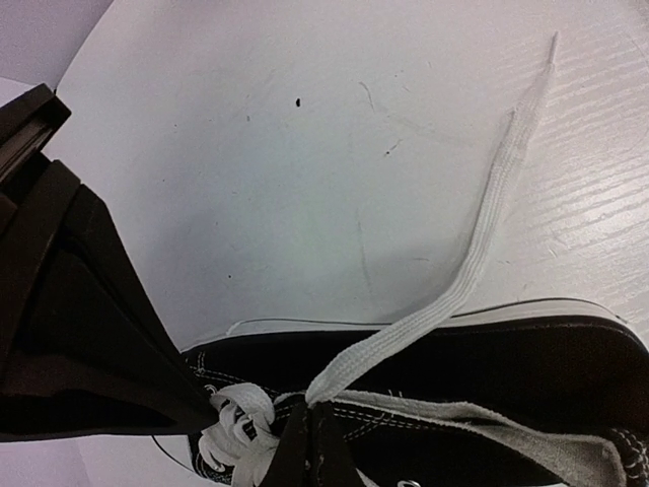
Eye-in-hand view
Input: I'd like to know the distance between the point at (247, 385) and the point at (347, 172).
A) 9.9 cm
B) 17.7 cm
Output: A)
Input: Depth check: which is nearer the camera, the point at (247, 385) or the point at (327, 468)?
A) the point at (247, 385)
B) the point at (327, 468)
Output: B)
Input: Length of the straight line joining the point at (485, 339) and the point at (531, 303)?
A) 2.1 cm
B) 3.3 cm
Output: B)
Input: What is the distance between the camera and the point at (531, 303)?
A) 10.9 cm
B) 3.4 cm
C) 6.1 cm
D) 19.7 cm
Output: A)
